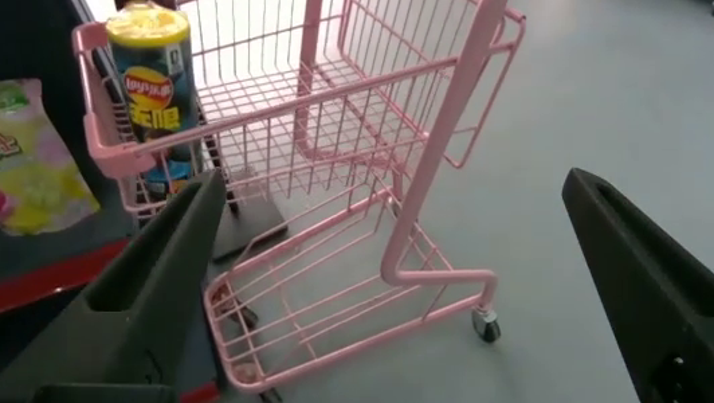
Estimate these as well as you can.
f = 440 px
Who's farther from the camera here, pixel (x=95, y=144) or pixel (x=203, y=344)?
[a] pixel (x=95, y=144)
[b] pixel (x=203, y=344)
b
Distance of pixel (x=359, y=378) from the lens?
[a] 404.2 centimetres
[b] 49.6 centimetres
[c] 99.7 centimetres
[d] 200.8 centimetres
c
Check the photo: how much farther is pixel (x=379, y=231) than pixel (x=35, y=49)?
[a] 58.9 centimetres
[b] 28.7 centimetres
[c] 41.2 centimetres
a
